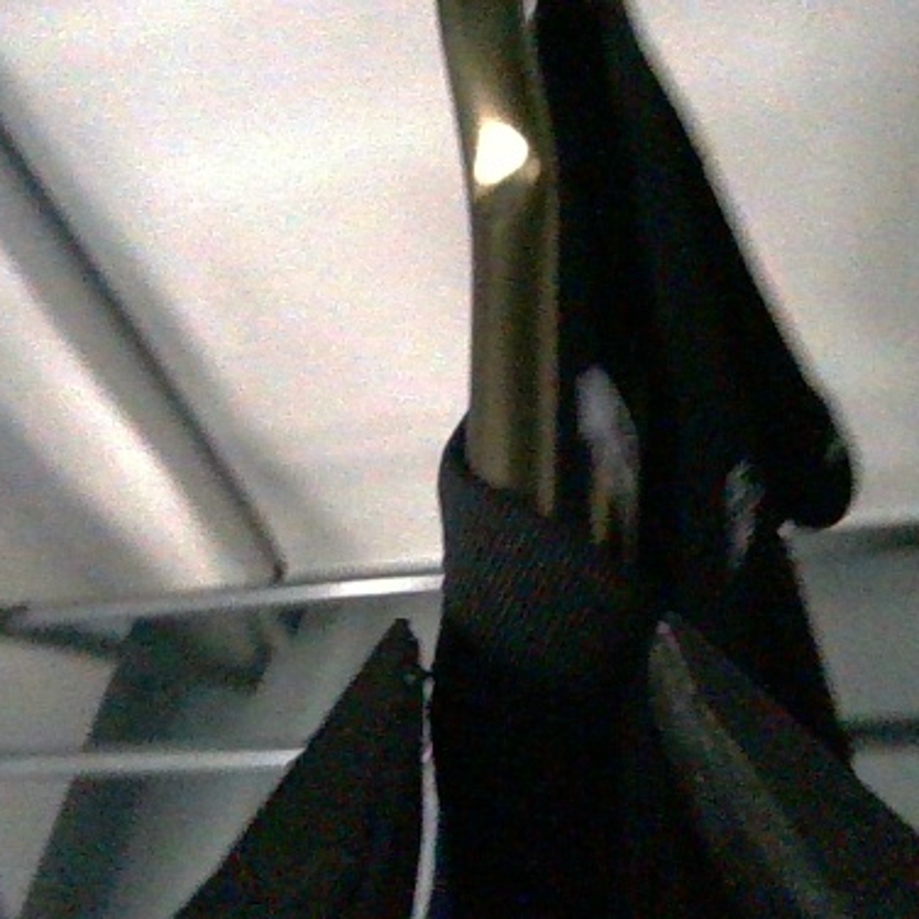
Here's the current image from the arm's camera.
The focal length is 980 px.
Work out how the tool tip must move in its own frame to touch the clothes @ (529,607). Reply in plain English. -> To get to the clothes @ (529,607): 0.1 cm right, 1.0 cm up and 0.6 cm back.
